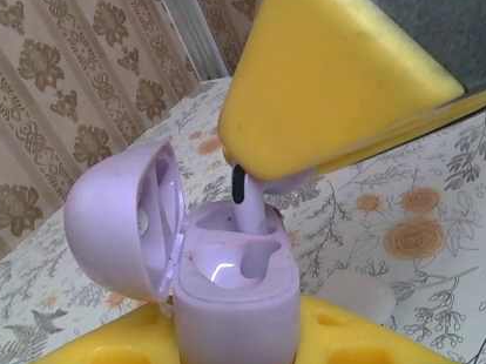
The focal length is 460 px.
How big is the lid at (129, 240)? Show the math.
Physical size ≈ 2.4 cm
Edge pixels: (113, 156), (141, 299)
Size in the image = √((141 − 113)² + (299 − 156)²) = 146 px
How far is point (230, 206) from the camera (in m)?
0.093
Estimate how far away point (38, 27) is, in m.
0.621
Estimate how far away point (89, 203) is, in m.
0.069
